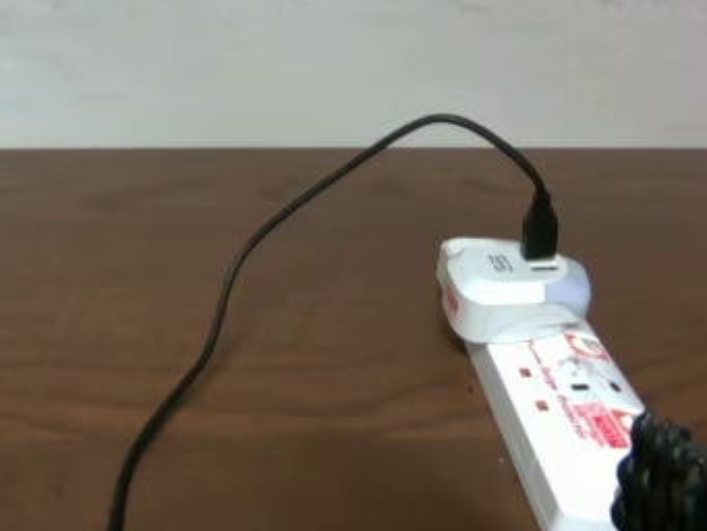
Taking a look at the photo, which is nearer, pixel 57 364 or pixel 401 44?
pixel 57 364

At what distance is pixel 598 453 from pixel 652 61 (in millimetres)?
438

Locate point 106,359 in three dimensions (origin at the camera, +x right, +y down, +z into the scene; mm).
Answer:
(-136, 52, 360)

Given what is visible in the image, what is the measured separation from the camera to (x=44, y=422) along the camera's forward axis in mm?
318

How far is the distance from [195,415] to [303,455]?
0.192 feet

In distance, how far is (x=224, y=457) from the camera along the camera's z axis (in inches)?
12.17

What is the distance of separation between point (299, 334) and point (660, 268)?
25.3cm

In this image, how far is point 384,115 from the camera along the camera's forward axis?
2.011ft

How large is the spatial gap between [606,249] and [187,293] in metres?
0.291

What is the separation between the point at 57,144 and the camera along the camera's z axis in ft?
1.934

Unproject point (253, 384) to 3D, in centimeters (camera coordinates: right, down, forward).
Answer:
(-5.3, 6.3, 35.1)

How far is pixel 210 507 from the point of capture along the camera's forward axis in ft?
0.936

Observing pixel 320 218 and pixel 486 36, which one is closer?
pixel 320 218

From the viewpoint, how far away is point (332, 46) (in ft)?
1.881

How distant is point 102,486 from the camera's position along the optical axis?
11.38 inches

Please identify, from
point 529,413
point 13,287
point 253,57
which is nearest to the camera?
point 529,413

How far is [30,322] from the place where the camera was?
1.249 ft

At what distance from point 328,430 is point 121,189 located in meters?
0.304

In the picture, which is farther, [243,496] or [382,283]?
[382,283]

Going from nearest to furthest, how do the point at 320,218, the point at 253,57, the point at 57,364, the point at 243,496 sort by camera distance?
the point at 243,496
the point at 57,364
the point at 320,218
the point at 253,57

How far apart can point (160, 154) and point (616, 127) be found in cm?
41.8

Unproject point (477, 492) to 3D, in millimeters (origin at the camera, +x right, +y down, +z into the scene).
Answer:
(54, 100, 305)

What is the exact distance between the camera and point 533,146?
0.647 meters
